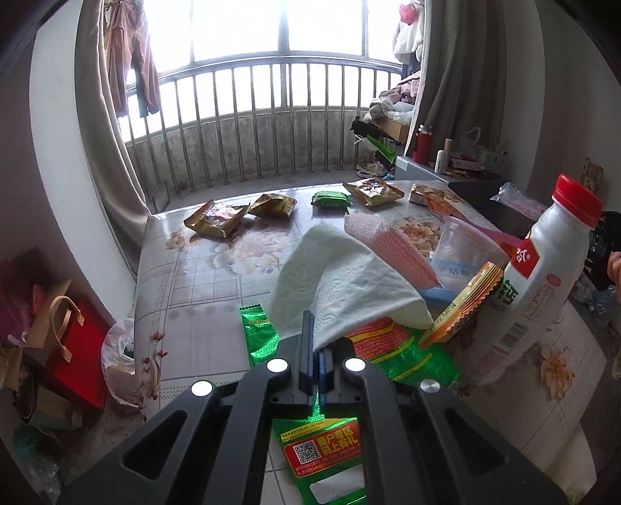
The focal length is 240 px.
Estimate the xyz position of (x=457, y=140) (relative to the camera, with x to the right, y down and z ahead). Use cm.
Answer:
(82.0, -67.4, 102.1)

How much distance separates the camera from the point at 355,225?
224 mm

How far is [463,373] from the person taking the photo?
0.18 meters

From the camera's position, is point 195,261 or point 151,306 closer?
point 151,306

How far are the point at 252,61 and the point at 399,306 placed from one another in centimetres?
196.4

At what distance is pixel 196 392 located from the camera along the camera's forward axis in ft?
0.20

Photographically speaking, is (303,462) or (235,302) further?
(235,302)

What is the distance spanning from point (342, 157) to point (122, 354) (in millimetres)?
2130

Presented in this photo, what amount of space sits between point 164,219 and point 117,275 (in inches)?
24.30

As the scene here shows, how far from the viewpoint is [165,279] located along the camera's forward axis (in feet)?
0.97

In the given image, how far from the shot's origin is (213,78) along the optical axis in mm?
1284

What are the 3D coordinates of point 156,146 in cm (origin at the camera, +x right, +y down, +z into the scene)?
(-123.9, -92.8, 146.7)

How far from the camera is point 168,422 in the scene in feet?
0.16

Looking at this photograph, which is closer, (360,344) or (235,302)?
(360,344)

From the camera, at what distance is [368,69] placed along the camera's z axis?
151.2 cm

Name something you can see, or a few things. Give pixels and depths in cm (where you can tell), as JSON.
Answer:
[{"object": "clear plastic cup", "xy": [462, 248]}, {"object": "balcony railing", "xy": [252, 116], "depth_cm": 159.5}, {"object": "pink ridged wrapper", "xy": [392, 248], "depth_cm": 19.8}, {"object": "green wrapper", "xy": [388, 349], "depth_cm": 20.2}, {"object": "red gift bag", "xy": [78, 349]}, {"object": "white paper napkin", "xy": [342, 287], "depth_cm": 11.5}]

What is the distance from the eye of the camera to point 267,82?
143.7cm

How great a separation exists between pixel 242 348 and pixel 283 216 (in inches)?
9.93
